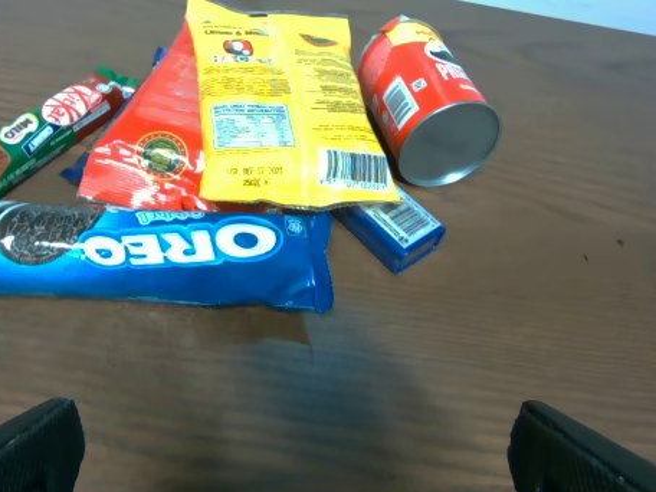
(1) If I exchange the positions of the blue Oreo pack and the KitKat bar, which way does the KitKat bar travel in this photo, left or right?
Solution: right
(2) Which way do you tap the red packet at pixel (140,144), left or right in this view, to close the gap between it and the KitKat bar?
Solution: left
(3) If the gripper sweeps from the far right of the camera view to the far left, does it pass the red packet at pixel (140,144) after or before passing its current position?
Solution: after
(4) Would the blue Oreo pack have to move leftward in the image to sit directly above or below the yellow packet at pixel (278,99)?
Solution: no
